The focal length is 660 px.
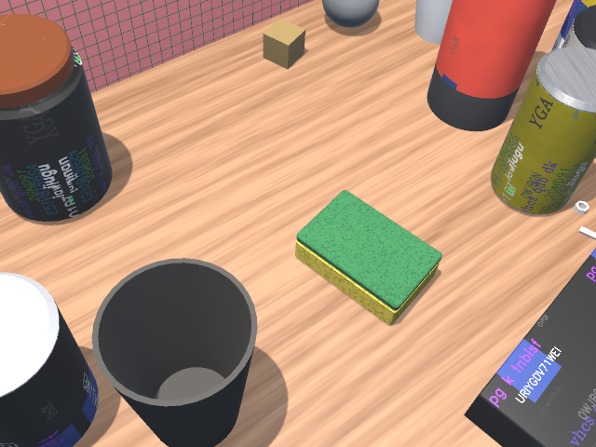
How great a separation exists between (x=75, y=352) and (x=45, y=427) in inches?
1.72

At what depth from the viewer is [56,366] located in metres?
0.342

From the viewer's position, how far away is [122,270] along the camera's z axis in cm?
48.4

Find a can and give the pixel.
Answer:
[550,134]

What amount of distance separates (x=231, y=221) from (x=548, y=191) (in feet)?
0.808

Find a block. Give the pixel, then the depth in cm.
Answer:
(284, 43), 60.0 cm

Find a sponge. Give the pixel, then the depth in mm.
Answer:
[367, 256], 466 mm

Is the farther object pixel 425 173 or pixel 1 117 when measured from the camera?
pixel 425 173

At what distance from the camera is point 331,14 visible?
637 millimetres

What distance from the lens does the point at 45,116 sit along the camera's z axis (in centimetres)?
42.1

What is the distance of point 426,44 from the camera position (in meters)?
0.652

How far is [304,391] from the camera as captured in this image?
0.436 meters

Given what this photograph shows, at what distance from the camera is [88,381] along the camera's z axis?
1.308 ft

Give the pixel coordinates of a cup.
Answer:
(178, 348)

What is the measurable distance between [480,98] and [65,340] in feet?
1.255

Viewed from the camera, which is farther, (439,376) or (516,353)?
(439,376)

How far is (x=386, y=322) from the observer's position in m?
0.466

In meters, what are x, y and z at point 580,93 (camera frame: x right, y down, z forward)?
(0.189, -0.087, 0.439)

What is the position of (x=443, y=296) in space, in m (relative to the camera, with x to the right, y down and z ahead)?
(0.108, 0.054, 0.483)

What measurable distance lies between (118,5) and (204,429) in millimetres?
555

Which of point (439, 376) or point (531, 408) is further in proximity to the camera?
point (439, 376)
